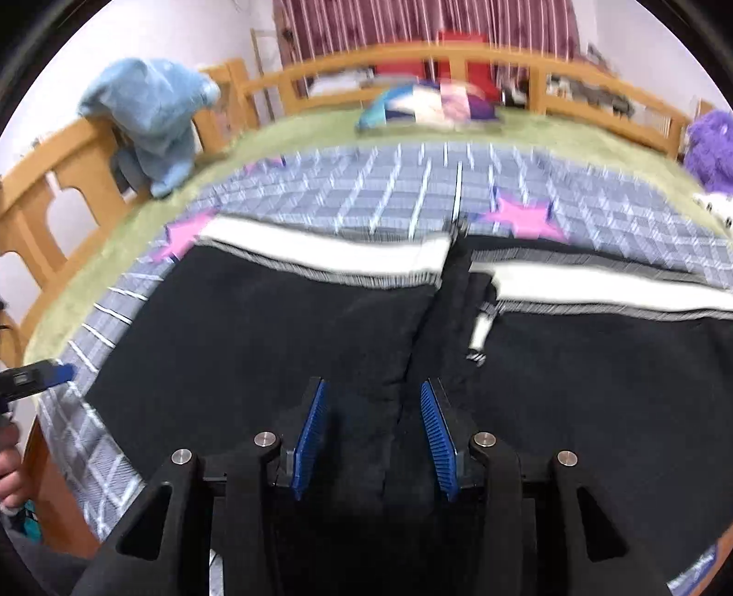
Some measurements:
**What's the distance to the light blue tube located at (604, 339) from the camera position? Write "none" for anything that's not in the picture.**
none

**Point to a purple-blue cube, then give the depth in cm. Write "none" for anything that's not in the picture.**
none

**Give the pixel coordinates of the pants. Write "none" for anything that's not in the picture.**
(257, 330)

